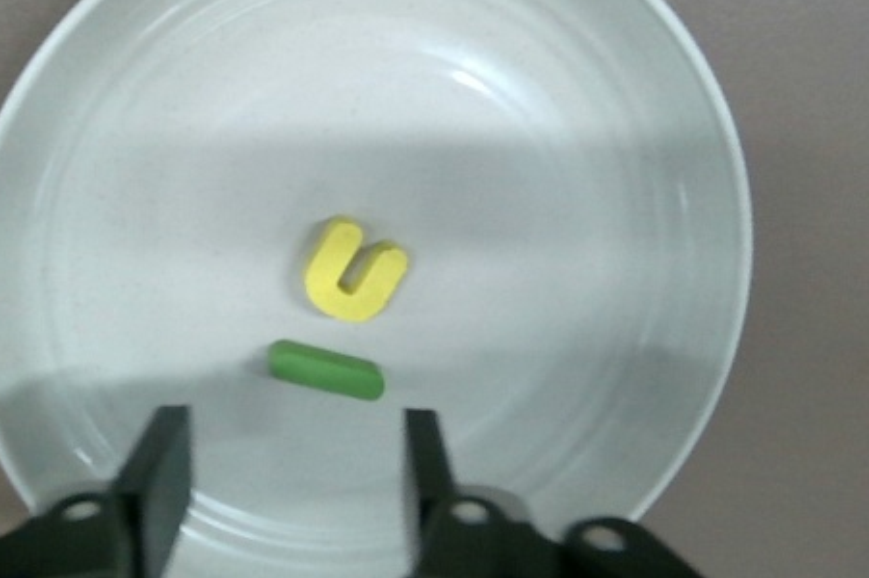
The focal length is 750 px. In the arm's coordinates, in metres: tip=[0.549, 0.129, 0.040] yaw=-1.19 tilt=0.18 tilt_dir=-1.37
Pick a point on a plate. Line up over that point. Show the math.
Plate: pixel (538, 62)
Where the gripper would land: (284, 383)
Offset right in the picture ≈ 0.069 m
Offset up in the picture ≈ 0.084 m
Picture right, in the arm's axes = (cos(yaw), sin(yaw)) = (cos(-1.19), sin(-1.19)) = (0.372, -0.928)
Picture up, in the arm's axes = (-sin(yaw), cos(yaw)) = (0.928, 0.372)
Move = offset right × picture right + offset up × picture up = 0.069 × (0.372, -0.928) + 0.084 × (0.928, 0.372) = (0.104, -0.033) m
Target = tip + move = (0.549, 0.129) + (0.104, -0.033) = (0.653, 0.096) m
Length of the move = √(0.104² + (-0.033)²) = 0.109 m
Lined up to begin with (within 0.02 m)? 0.109 ≥ 0.02, so no
